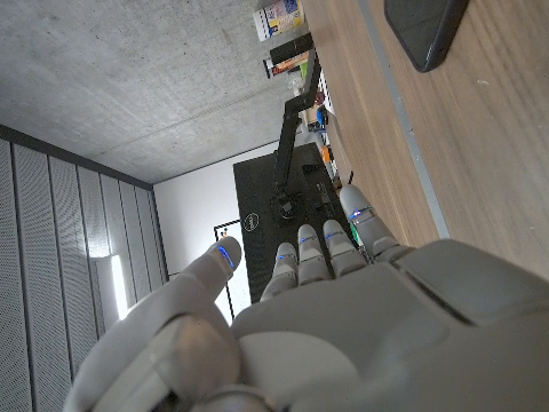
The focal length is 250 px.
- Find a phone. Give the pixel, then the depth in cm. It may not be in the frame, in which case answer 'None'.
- <428, 28>, 18 cm
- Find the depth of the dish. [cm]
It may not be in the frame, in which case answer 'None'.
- None
